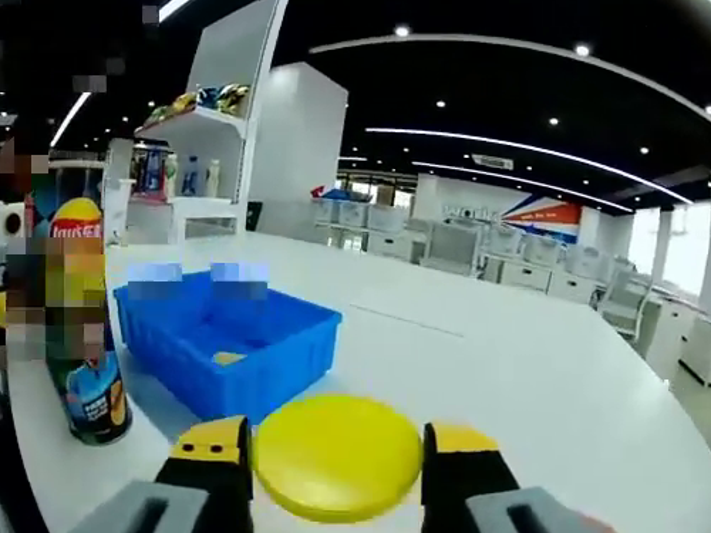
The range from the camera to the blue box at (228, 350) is 33.2 centimeters.
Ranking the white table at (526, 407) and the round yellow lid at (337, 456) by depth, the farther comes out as the white table.
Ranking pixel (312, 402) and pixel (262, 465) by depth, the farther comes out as pixel (312, 402).
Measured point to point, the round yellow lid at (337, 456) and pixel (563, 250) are 255.3 centimeters apart.
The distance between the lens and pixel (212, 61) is 128.7 centimeters.
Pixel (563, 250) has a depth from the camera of 199.0 centimeters.
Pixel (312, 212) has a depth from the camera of 297.2 centimeters.
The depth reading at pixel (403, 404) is 28.6 centimeters.
